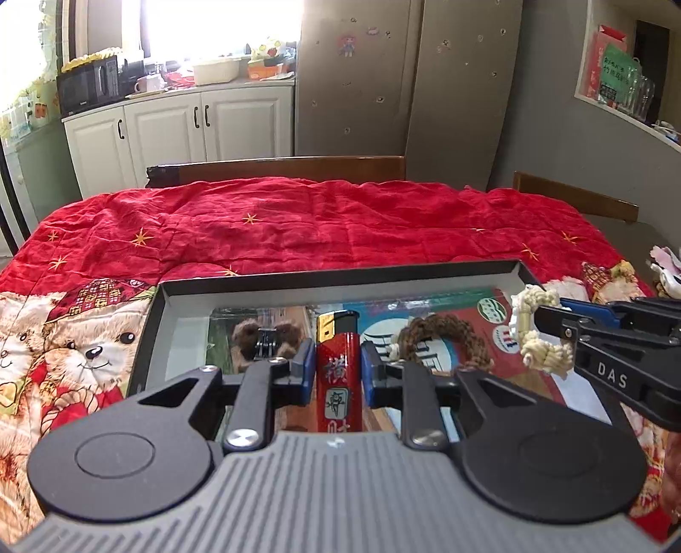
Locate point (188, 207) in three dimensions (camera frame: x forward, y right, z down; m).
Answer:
(0.371, -0.192, -0.081)

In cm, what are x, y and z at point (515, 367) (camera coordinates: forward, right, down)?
(21.5, 14.2, 7.7)

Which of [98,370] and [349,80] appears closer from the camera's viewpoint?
[98,370]

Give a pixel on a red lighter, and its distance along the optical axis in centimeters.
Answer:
(337, 374), 13.1 centimeters

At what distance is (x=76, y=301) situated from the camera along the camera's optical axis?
23.7 cm

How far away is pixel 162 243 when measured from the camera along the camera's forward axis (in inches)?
12.24

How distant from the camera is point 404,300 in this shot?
262mm

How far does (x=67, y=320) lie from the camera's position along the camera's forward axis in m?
0.219

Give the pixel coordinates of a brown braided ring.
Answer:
(443,340)

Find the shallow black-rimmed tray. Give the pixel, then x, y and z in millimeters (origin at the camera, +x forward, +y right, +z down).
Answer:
[341,279], at (246, 3, 7)

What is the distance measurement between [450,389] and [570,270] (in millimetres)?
351

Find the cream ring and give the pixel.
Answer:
(534, 338)

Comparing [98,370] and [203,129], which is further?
[203,129]

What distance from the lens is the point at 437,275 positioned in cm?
26.2

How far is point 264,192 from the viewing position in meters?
0.397

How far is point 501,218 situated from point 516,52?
1176 mm

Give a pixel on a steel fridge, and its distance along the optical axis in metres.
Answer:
[404, 77], 1.041 metres

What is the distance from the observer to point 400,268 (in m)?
0.252

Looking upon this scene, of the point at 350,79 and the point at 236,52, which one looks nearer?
the point at 350,79

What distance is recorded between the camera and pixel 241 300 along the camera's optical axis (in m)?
0.237

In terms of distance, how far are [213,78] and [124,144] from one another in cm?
59.7

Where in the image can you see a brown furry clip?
[264,336]

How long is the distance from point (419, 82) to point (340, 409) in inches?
49.86
